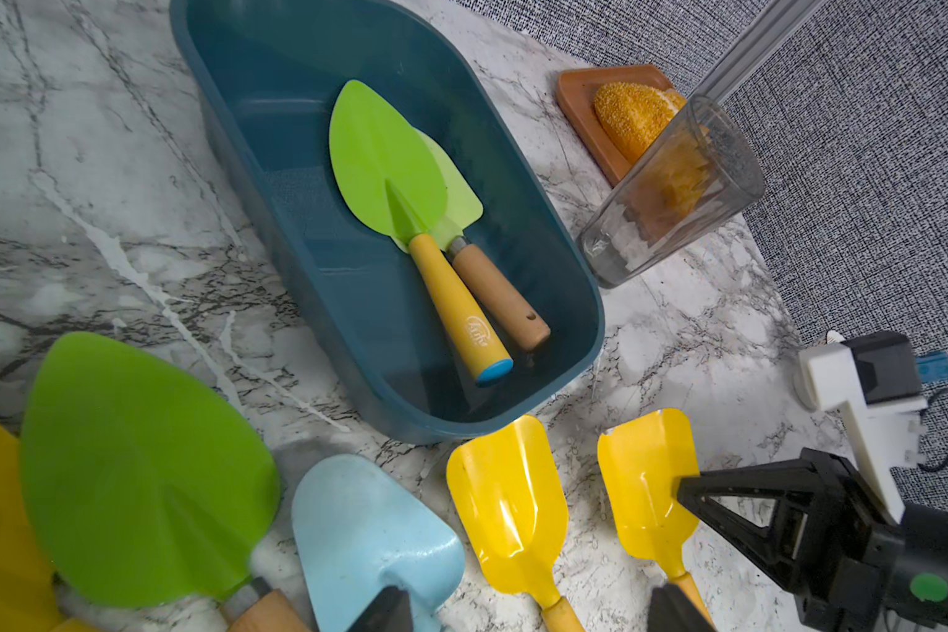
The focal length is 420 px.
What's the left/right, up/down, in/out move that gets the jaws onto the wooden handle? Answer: 17 millimetres to the left / 4 millimetres up / 200 millimetres forward.
